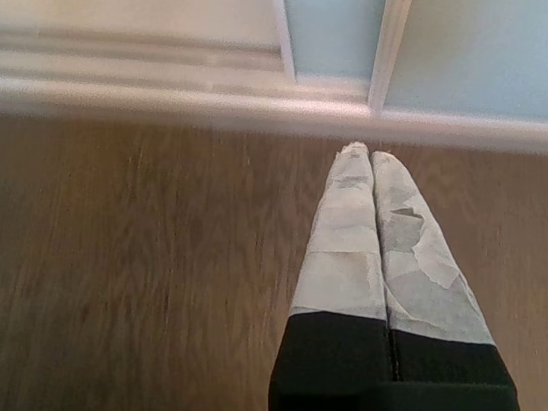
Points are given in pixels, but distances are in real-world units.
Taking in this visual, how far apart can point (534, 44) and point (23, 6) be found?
0.659 meters

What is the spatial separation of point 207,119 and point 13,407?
44.4 cm

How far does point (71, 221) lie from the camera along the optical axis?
0.667 m

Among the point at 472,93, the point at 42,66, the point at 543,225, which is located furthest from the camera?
the point at 42,66

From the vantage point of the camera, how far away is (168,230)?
2.130 ft

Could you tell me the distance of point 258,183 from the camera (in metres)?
0.648

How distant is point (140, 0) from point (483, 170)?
1.752ft

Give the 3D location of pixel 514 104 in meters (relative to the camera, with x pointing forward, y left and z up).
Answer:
(0.502, -0.282, 0.119)

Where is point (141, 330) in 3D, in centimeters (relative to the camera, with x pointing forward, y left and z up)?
(62.7, 17.1, -16.2)

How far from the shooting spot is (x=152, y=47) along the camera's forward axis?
2.080 ft

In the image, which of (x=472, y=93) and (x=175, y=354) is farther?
(x=175, y=354)

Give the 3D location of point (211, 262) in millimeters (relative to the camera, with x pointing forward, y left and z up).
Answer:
(634, 82, -76)

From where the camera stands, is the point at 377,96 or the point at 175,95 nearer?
the point at 377,96

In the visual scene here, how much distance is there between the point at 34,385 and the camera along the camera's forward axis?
629mm

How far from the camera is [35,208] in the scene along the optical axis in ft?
2.219

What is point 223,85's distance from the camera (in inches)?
24.19

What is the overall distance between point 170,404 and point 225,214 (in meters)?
0.251

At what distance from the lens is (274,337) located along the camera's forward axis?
1.982ft

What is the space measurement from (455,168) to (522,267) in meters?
0.162

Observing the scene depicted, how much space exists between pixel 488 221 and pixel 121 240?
19.91 inches

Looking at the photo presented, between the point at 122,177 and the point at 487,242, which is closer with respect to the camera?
the point at 487,242

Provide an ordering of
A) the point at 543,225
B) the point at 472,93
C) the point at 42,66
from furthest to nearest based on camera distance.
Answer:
1. the point at 42,66
2. the point at 543,225
3. the point at 472,93

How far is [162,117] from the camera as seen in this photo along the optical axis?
666 mm
